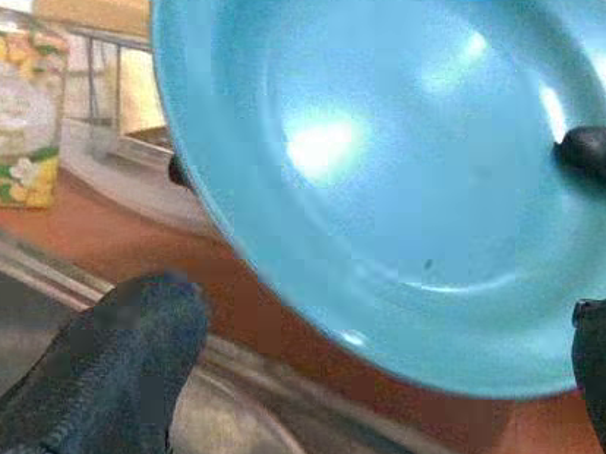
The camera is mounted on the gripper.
(1) Less than 0.4m from the camera: is that where point x=369, y=170 is? (yes/no)
Solution: yes
(2) Depth-wise, which is further back, point x=221, y=3 or point x=62, y=274?
Solution: point x=62, y=274
(3) depth from camera for point x=28, y=9
(Unit: metres)
Solution: 0.404
(4) how far past point x=49, y=151 is point x=101, y=110, depth-wise
(Unit: metres)
Solution: 0.138
